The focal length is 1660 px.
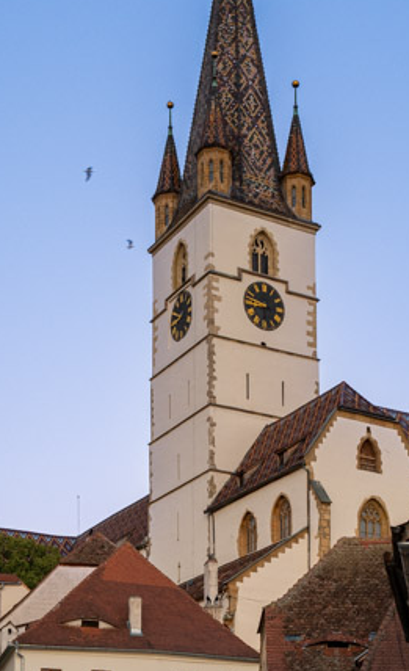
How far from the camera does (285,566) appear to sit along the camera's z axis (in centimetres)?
7711

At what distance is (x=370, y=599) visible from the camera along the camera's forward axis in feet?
177

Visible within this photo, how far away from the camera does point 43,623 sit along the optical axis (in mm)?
63753

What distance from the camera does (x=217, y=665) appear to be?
64.9 meters

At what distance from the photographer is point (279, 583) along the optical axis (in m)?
76.6

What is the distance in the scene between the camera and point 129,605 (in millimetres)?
65017

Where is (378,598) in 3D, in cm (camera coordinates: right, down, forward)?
(570, 859, 5401)

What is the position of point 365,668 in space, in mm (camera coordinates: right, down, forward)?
(3682, 7585, 37462)

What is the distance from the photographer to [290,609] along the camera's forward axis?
53.3 m

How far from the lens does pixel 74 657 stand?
205 feet

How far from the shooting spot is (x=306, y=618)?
52649 mm

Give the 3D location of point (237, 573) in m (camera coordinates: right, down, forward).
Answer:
(1.52, 11.00, 76.55)
